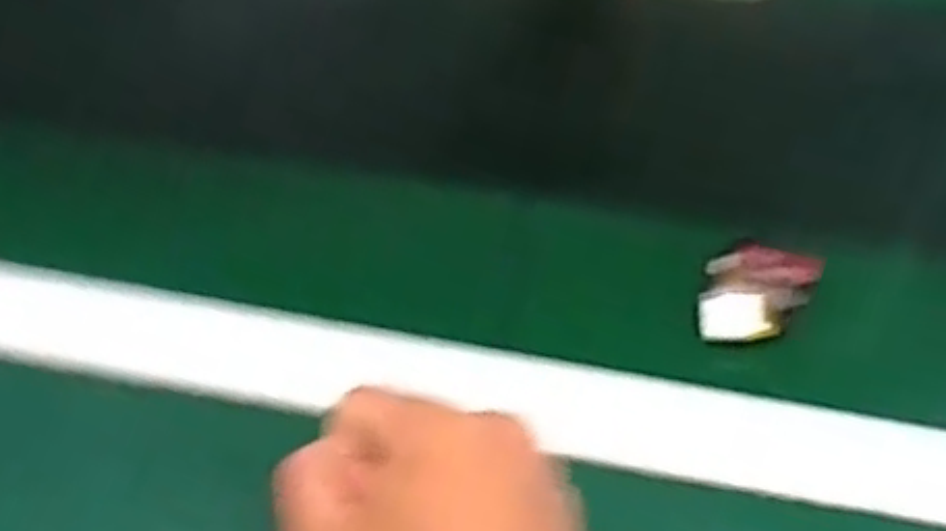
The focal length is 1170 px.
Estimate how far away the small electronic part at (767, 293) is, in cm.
47.3
